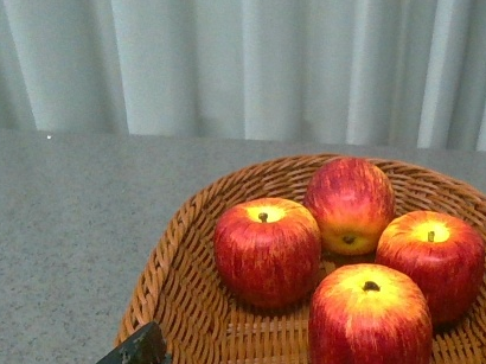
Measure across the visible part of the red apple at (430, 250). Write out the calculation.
Real size ~ 6.9 cm
Endpoints: (401, 216), (473, 299)
Size in the image = sqrt((473 - 401)**2 + (299 - 216)**2) = 110 px
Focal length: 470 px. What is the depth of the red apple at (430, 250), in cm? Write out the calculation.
Depth = focal length * real size / size in the image = 470 * 6.9 / 110 = 29.5 cm
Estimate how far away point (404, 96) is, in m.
0.653
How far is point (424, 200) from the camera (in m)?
0.393
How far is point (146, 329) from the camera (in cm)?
9.2
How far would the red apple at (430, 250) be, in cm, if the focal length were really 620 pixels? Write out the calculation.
Depth = focal length * real size / size in the image = 620 * 6.9 / 110 = 38.9 cm
